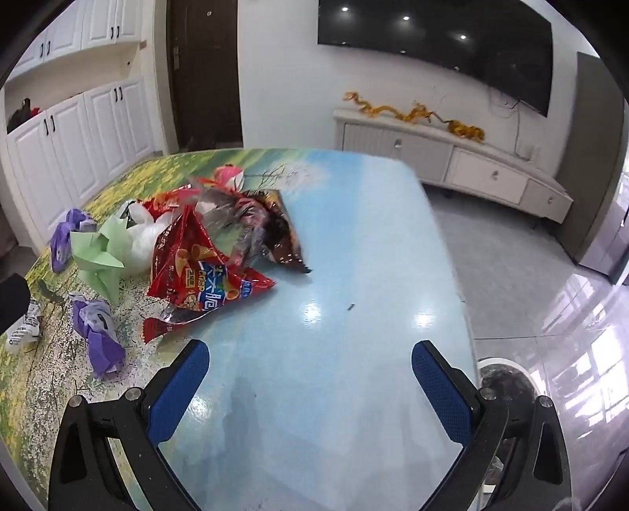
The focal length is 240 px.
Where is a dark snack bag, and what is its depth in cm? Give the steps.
Pixel: (280, 240)
Edges: (264, 237), (292, 226)
Size in pixels = √((292 - 264)² + (237 - 226)²) = 30 px
Actual size ≈ 2.2 cm
Distance = focal length × actual size / size in pixels = 240 × 2.2 / 30 = 17.6 cm
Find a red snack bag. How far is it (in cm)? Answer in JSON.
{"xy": [191, 274], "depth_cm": 13.6}
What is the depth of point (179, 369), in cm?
7.9
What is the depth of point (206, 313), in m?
0.15
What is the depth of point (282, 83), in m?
1.09
